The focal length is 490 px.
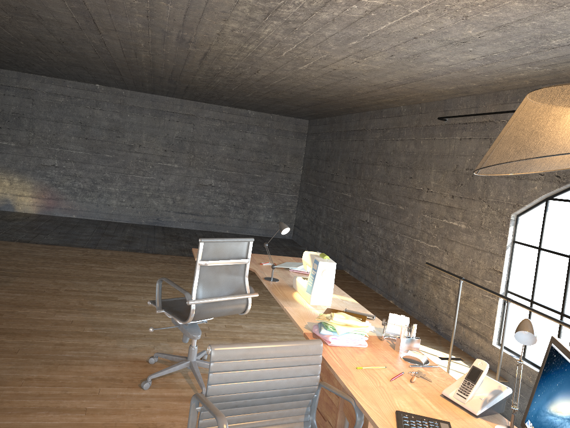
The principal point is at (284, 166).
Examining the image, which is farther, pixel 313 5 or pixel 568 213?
pixel 568 213

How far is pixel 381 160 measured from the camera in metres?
6.97

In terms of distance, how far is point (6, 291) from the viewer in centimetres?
457

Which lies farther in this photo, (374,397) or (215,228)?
(215,228)

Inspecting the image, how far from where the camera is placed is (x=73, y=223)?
8.85 metres

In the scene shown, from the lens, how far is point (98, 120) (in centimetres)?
952

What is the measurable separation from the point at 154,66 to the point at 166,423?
443 centimetres

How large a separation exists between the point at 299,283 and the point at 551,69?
2.45 meters

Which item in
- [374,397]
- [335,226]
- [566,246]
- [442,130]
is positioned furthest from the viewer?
[566,246]

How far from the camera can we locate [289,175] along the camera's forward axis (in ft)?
34.6

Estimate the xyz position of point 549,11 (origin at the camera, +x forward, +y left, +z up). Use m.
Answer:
(2.53, -1.36, 0.80)

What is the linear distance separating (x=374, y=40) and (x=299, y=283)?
5.89 ft

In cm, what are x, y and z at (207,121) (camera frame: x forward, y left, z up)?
(1005, 158, 92)

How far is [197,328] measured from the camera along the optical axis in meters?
3.42

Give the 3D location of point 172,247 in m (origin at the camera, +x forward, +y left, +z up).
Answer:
(8.03, 1.84, -1.32)

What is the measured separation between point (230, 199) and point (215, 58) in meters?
5.51

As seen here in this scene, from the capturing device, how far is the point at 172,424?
278 centimetres

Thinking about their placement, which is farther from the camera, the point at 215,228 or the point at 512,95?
the point at 215,228

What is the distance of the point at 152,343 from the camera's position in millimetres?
3860

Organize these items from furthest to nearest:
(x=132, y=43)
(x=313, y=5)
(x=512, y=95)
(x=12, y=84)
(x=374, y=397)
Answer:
(x=12, y=84) → (x=132, y=43) → (x=512, y=95) → (x=313, y=5) → (x=374, y=397)

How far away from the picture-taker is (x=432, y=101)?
583cm

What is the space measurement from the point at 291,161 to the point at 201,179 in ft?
6.39

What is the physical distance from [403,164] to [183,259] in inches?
129
